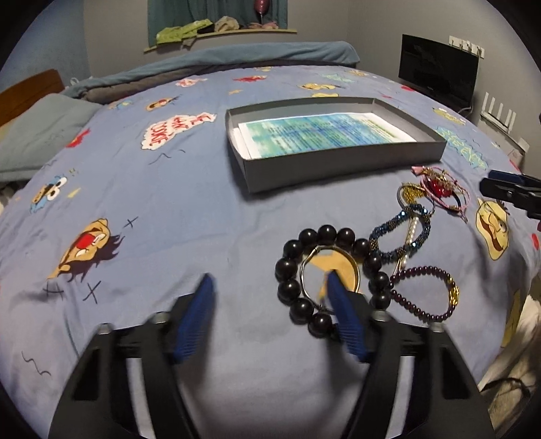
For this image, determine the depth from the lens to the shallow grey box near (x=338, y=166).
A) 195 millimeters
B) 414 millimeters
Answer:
A
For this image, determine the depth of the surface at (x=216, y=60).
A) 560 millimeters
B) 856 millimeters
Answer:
B
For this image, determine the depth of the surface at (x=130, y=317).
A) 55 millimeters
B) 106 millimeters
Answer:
B
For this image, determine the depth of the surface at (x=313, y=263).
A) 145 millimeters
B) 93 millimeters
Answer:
A
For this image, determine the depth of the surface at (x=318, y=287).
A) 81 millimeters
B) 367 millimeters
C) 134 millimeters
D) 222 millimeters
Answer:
C
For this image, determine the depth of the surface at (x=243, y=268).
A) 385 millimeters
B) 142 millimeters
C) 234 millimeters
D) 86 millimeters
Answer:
B
